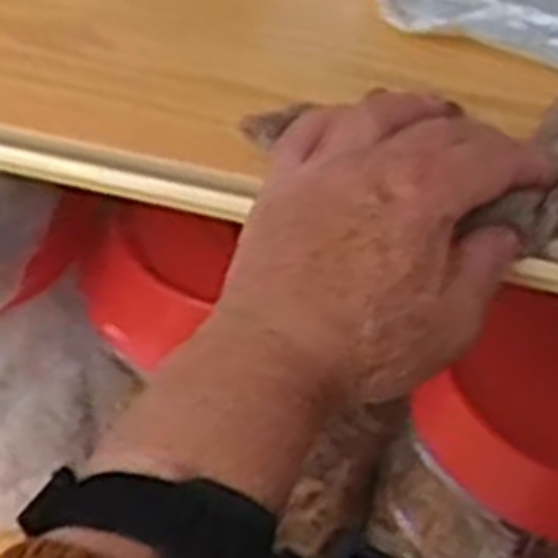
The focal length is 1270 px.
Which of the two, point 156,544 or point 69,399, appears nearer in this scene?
point 156,544

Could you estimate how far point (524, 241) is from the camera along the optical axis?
0.48 metres

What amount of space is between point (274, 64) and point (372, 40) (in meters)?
0.05

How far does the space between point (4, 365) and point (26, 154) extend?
0.35 m

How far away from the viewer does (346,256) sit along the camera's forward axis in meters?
0.42

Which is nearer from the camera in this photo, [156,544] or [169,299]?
[156,544]

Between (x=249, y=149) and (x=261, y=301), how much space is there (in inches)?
4.48

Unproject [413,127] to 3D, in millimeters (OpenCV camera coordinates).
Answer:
(51, -58, 483)

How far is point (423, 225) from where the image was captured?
1.427 ft

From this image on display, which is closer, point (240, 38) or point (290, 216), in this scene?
point (290, 216)

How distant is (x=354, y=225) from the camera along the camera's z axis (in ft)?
1.41

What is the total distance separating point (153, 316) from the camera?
2.298 feet

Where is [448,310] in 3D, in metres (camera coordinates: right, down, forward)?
(0.057, 0.011, 0.432)

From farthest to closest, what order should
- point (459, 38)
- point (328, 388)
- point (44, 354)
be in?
point (44, 354), point (459, 38), point (328, 388)

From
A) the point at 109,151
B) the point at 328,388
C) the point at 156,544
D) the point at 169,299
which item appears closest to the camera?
the point at 156,544

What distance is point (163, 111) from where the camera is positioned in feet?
1.77

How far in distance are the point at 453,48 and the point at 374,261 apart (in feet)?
0.62

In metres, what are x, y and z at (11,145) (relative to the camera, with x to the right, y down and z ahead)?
(-0.110, -0.055, 0.521)

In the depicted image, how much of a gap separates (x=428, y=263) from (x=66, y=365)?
496mm

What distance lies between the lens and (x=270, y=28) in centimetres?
59.6

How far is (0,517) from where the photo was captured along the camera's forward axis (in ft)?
3.05

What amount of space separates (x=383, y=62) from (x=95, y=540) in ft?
0.97

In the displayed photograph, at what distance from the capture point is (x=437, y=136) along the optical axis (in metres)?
0.48
